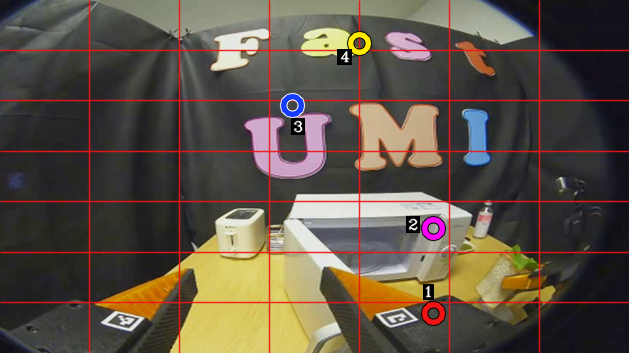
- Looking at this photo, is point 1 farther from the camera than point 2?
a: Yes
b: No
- b
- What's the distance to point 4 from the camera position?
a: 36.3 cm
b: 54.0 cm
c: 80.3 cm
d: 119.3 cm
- c
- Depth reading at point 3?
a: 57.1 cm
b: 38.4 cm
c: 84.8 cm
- c
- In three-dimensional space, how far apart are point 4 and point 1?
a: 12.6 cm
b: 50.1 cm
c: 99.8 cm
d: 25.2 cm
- c
